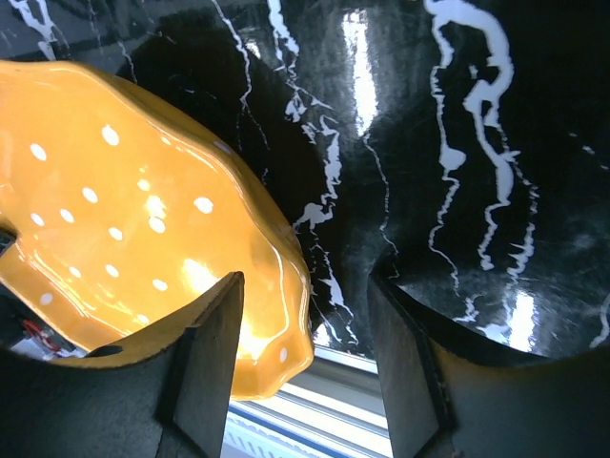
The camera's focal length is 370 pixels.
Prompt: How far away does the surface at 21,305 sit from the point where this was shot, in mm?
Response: ~417 mm

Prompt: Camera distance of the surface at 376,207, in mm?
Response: ~132 mm

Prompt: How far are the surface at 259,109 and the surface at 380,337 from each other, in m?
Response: ~0.090 m

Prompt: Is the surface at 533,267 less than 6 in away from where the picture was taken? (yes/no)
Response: yes

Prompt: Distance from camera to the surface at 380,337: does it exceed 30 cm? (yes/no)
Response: no

